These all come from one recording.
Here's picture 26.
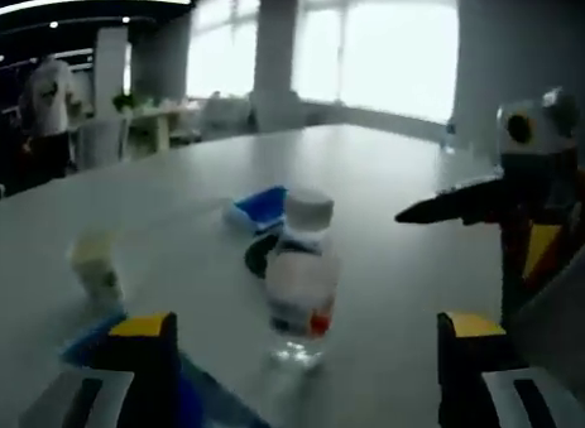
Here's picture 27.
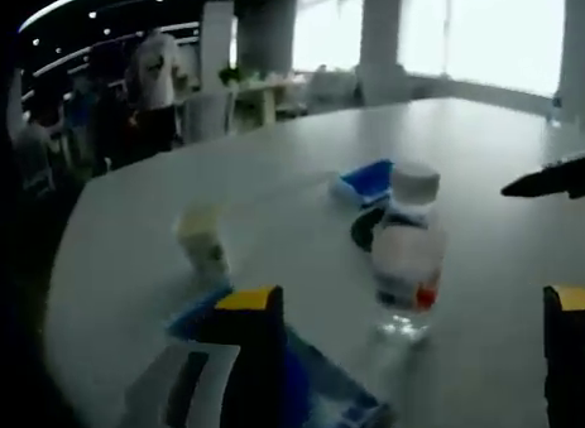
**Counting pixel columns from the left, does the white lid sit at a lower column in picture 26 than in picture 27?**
yes

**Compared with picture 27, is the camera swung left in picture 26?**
no

